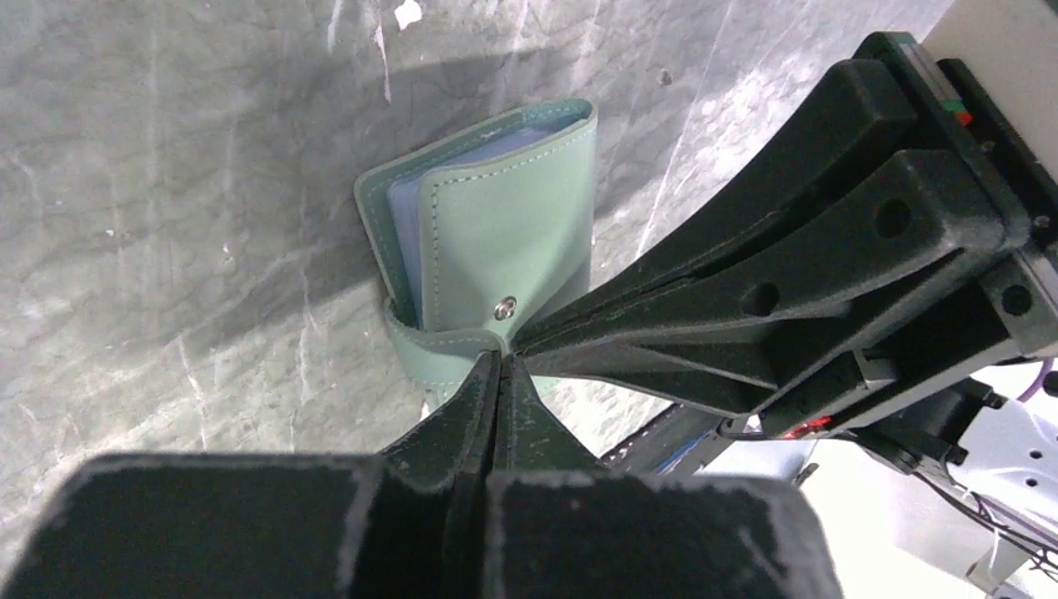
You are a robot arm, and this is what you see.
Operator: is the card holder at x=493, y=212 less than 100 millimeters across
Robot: Yes
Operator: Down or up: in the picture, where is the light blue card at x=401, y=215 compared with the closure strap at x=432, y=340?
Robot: Up
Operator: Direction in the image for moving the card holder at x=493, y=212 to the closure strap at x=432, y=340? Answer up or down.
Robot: Down
